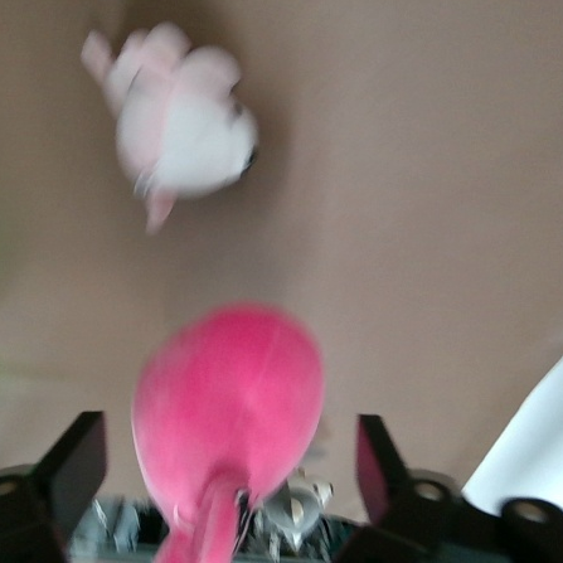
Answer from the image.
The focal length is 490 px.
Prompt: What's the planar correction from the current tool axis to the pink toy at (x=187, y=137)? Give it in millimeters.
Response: left 55 mm, up 150 mm

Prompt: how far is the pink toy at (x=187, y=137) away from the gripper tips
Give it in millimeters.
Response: 318 mm

